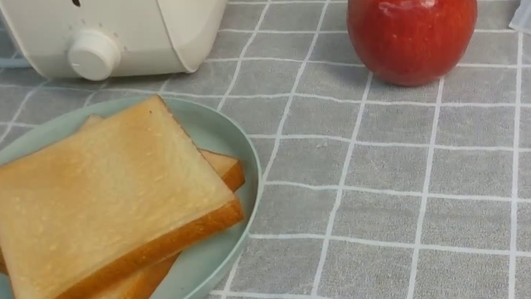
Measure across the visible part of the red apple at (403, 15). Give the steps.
Actual size ~ 7.8 cm
Edge pixels: (347, 10), (474, 22)
Apparent size = sqrt((474 - 347)**2 + (22 - 10)**2) = 128 px
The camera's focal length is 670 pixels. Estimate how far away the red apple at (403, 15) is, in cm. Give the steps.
Depth = focal length * actual size / apparent size = 670 * 7.8 / 128 = 40.8 cm
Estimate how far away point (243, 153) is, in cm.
40.7
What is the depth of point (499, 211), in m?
0.362
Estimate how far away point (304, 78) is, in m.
0.462
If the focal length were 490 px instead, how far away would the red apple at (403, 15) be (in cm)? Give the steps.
Depth = focal length * actual size / apparent size = 490 * 7.8 / 128 = 29.9 cm
